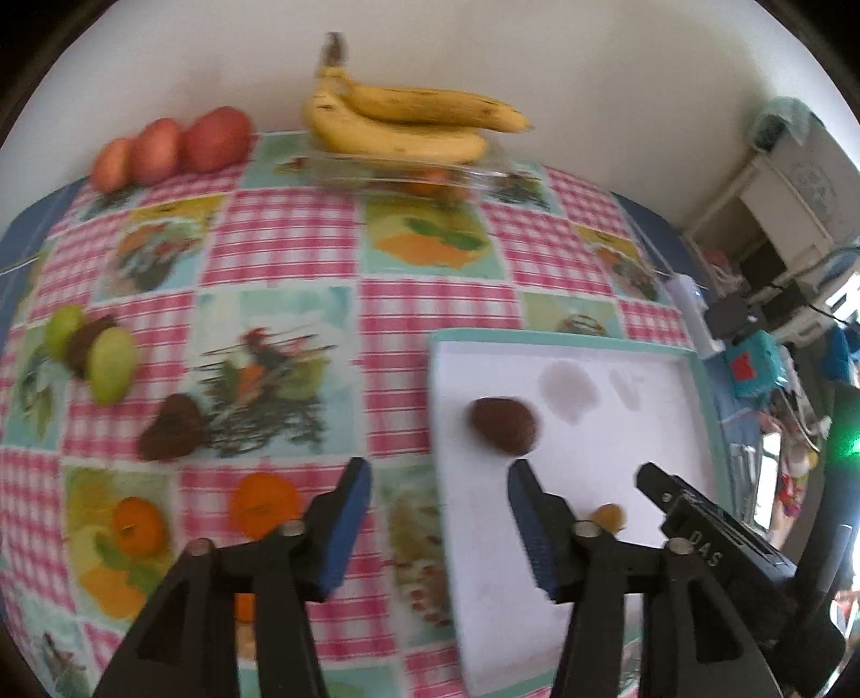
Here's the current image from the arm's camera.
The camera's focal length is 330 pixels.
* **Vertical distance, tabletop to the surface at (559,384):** 0.00m.
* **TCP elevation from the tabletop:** 0.06m.
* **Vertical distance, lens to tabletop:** 0.19m.
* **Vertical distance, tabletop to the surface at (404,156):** 0.05m.
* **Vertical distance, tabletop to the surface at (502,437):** 0.02m.
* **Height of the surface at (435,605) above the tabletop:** 0.00m.
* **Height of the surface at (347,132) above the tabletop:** 0.06m.
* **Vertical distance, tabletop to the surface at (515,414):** 0.03m.
